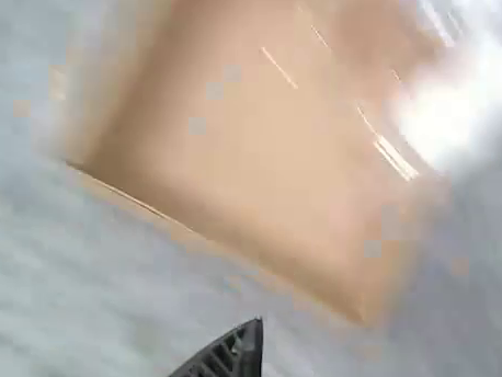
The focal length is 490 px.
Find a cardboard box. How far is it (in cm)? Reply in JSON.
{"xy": [227, 112], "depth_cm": 27.1}
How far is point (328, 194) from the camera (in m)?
0.278
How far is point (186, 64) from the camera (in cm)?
26.8
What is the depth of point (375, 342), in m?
0.275
